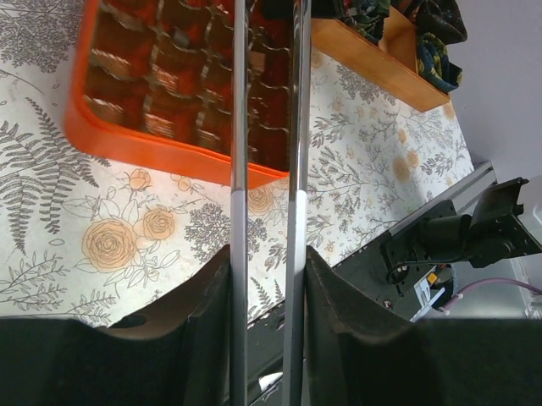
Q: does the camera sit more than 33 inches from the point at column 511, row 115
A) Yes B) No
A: B)
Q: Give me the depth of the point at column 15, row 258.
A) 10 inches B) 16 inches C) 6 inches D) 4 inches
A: A)
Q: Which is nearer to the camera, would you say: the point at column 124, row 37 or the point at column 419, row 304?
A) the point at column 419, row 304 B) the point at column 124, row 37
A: B)
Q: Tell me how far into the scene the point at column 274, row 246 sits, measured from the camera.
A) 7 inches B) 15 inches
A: B)
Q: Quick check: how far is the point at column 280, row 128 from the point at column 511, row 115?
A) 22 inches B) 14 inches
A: A)
